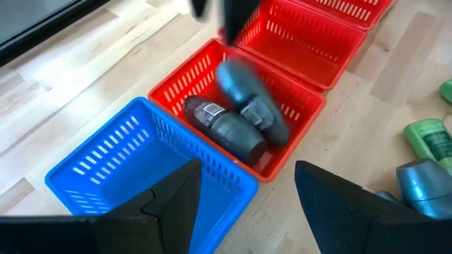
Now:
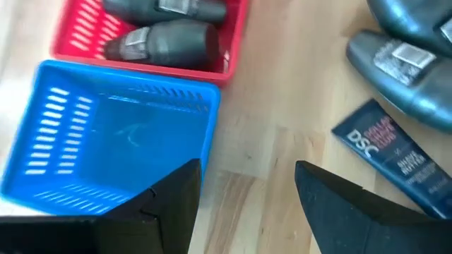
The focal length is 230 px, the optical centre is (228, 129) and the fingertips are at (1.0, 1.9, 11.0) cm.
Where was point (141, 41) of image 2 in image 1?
[213, 115]
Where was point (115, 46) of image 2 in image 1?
[194, 104]
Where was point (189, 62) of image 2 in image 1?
[234, 152]
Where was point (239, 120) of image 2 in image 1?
[256, 213]
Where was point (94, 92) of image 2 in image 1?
[155, 131]
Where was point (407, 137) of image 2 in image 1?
out of view
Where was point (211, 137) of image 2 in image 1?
[234, 221]
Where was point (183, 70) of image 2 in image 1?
[229, 155]
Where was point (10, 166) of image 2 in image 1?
[68, 159]
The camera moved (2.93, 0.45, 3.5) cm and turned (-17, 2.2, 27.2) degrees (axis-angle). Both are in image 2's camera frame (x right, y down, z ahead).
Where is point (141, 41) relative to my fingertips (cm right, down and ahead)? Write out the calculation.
In image 1: (213, 115)
Lens distortion: small
Without the rotation = (213, 115) rotated by (17, -2.2, -27.2) degrees = (182, 57)
Disparity in x = 182 - 141 = 41 px
Pixels from centre = 182 - 228 = -46 px
Depth = (focal length · move right - pixels from centre · move ahead) / disparity = (230 · 2.93 - (-46) · 3.5) / 41 = (673.9 - (-161)) / 41 = 834.9 / 41 = 20.4 cm
Right of the camera = (x - centre x) · depth / focal length = (141 - 228) · 20.4 / 230 = -7.7 cm
Down from the camera = (y - centre y) · depth / focal length = (41 - 129) · 20.4 / 230 = -7.8 cm
Offset = (right, down, depth) - fingertips = (-7.7, -7.8, 20.4) - (1.0, 1.9, 11.0) = (-8.7, -9.7, 9.4) cm
Between the fingers? no
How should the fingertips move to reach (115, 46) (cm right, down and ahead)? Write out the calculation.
In image 1: (194, 104)
Lens distortion: small
Without the rotation = (194, 104) rotated by (17, -2.2, -27.2) degrees = (158, 55)
Disparity in x = 158 - 115 = 43 px
Pixels from centre = 158 - 228 = -70 px
Depth = (focal length · move right - pixels from centre · move ahead) / disparity = (230 · 2.93 - (-70) · 3.5) / 43 = (673.9 - (-245)) / 43 = 918.9 / 43 = 21.4 cm
Right of the camera = (x - centre x) · depth / focal length = (115 - 228) · 21.4 / 230 = -10.5 cm
Down from the camera = (y - centre y) · depth / focal length = (46 - 129) · 21.4 / 230 = -7.7 cm
Offset = (right, down, depth) - fingertips = (-10.5, -7.7, 21.4) - (1.0, 1.9, 11.0) = (-11.5, -9.6, 10.4) cm
Between the fingers? no
